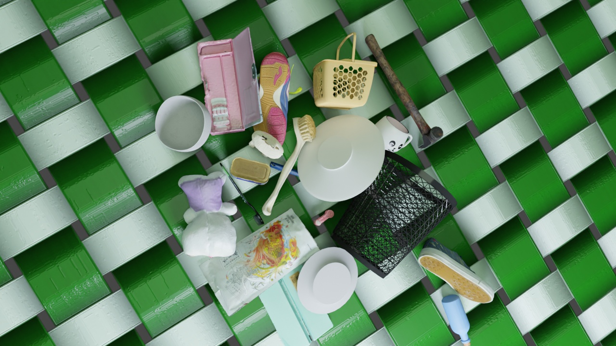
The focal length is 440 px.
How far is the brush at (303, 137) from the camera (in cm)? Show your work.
Edges: (304, 115), (269, 215)
True span across the view ~ 26.2 cm
Span in the image = sqrt((304 - 269)**2 + (215 - 115)**2) = 106 px
Depth = focal length * true span / span in the image = 440 * 26.2 / 106 = 108.8 cm
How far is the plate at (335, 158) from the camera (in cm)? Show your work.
Edges: (297, 158), (384, 158)
True span across the view ~ 20.8 cm
Span in the image = 384 - 297 = 87 px
Depth = focal length * true span / span in the image = 440 * 20.8 / 87 = 105.2 cm
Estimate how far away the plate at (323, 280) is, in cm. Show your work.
Edges: (327, 247), (327, 314)
True span across the view ~ 16.4 cm
Span in the image = 314 - 247 = 67 px
Depth = focal length * true span / span in the image = 440 * 16.4 / 67 = 107.7 cm
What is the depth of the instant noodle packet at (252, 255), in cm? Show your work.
Edges: (213, 289), (309, 231)
True span across the view ~ 27.3 cm
Span in the image = sqrt((309 - 213)**2 + (289 - 231)**2) = 112 px
Depth = focal length * true span / span in the image = 440 * 27.3 / 112 = 107.2 cm
